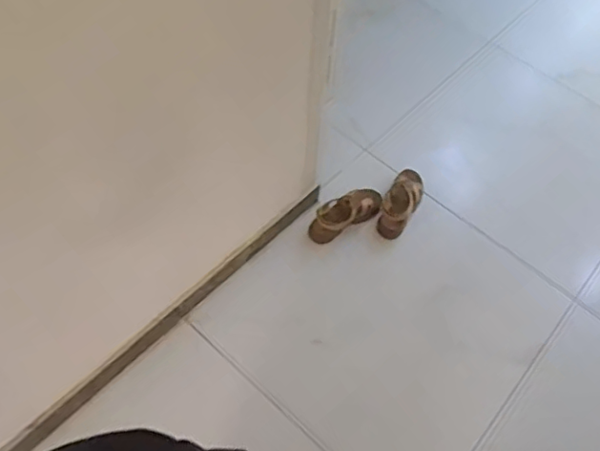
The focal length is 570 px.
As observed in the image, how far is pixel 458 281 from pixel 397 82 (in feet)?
2.660

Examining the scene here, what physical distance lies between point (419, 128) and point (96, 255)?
51.39 inches

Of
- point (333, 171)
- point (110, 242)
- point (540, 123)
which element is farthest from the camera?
point (540, 123)

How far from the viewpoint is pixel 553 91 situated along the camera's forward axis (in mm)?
2143

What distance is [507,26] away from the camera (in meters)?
2.444

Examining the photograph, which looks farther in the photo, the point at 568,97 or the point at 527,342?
the point at 568,97

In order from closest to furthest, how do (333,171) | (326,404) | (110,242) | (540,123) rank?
(110,242) → (326,404) → (333,171) → (540,123)

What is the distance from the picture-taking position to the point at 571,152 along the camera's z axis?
198.3 cm

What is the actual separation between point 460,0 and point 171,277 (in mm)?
1946

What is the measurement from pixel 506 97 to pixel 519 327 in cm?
93.5

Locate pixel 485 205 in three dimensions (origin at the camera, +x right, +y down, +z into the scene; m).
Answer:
(0.633, -0.066, 1.896)

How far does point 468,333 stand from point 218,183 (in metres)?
0.865

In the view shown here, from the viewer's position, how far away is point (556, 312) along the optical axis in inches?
62.48

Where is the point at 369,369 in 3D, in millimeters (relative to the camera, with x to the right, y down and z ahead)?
(191, 391, 1542)

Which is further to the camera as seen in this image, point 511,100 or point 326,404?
point 511,100

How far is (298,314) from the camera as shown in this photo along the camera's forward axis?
1660mm

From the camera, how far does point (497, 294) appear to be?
1.657 meters

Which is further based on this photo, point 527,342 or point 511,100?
point 511,100

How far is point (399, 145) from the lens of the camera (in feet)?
6.500

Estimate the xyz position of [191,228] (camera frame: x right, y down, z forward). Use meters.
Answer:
(-0.239, 0.007, 1.280)

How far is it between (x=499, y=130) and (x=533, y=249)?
19.46 inches

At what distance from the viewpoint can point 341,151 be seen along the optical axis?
72.86 inches

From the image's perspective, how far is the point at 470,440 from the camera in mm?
1387
